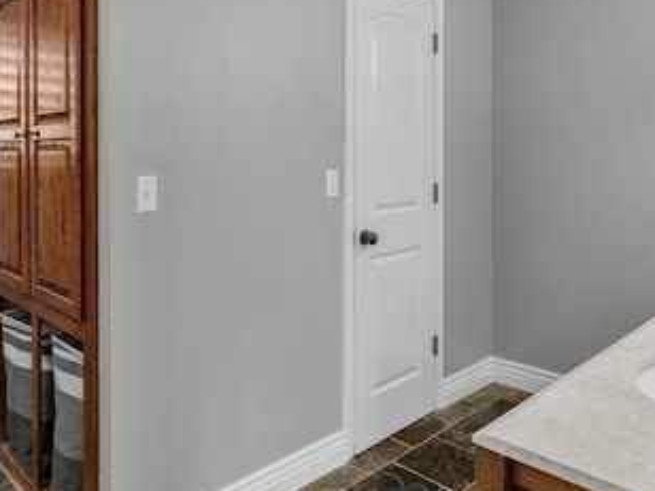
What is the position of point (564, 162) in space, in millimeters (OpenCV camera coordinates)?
(1203, -438, 3276)

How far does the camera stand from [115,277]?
5.97ft

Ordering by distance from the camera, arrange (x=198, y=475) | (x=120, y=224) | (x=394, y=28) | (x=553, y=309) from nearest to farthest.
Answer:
(x=120, y=224), (x=198, y=475), (x=394, y=28), (x=553, y=309)

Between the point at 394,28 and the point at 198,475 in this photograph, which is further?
the point at 394,28

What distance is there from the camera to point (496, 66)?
136 inches

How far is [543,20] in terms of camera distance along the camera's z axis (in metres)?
3.27

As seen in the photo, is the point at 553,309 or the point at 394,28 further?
the point at 553,309

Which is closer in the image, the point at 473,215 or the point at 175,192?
the point at 175,192

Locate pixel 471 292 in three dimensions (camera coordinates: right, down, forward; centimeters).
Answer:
(77, 24, 350)

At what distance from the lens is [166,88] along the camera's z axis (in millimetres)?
1892

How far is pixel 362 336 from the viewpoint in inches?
110

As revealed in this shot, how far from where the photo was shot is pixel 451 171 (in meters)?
3.27

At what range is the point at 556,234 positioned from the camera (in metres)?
3.35

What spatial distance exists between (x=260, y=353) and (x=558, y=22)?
2293mm

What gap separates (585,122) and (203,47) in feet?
6.82

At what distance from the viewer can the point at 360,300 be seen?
2753 millimetres

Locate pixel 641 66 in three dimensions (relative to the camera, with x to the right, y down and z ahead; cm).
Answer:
(146, -85, 299)

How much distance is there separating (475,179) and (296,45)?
150cm

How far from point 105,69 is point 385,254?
1.58 meters

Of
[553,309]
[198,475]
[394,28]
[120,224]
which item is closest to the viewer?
[120,224]

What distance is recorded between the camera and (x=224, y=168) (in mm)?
2105

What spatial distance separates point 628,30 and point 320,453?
7.87 feet

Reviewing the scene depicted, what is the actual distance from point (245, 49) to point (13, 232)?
1161 mm
